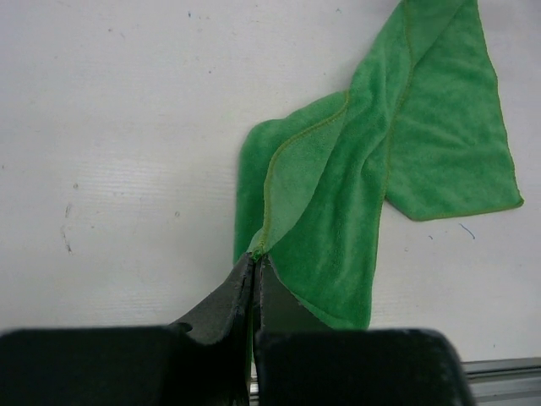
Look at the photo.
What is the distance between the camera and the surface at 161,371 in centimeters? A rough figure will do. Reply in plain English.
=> The camera is 3 cm from the surface at 161,371.
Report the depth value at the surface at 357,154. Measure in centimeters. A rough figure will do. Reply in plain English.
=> About 33 cm from the camera.
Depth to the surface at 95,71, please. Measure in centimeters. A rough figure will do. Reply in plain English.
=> 31 cm.
